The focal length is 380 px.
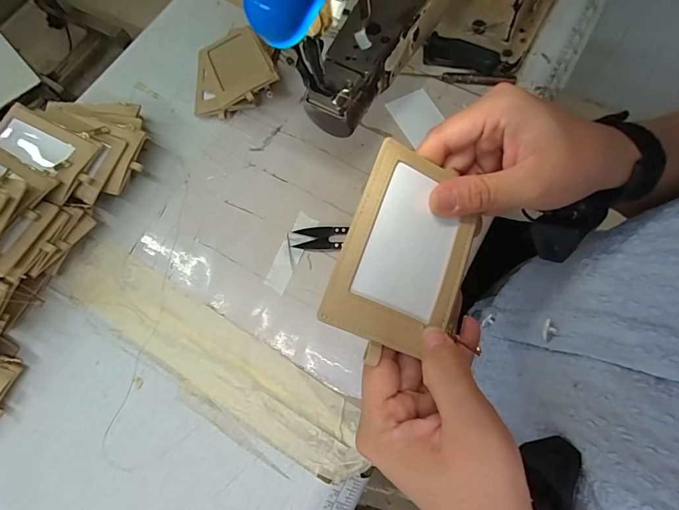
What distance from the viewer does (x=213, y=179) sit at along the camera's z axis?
1.426 feet

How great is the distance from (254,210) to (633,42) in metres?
1.343

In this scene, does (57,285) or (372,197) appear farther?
(57,285)

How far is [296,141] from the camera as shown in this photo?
0.441 metres

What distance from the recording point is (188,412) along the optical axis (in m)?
0.365

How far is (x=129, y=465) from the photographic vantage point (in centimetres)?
35.5

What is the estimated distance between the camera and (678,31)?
1.041 meters

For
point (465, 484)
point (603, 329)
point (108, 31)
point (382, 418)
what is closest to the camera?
point (465, 484)

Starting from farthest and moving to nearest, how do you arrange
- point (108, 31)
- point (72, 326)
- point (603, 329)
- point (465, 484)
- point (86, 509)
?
point (108, 31) > point (72, 326) > point (86, 509) > point (603, 329) > point (465, 484)

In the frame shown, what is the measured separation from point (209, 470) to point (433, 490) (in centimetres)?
24.7

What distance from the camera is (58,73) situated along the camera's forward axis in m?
1.363

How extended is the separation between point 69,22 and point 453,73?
4.996 feet

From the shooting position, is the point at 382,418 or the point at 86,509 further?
the point at 86,509

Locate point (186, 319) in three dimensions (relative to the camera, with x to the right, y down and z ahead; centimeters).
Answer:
(-15.1, 6.4, 39.3)

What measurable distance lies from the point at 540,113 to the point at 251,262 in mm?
298

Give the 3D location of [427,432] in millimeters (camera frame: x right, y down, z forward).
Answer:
(42, 85, 180)

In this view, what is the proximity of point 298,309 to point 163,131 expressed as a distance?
271mm

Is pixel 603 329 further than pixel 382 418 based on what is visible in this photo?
Yes

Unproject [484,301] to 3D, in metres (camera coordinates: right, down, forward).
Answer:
(0.180, 0.058, 0.459)

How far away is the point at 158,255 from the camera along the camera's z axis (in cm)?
41.6

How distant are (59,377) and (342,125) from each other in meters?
0.361

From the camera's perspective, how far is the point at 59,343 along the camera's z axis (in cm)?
39.9

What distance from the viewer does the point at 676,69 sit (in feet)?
3.688
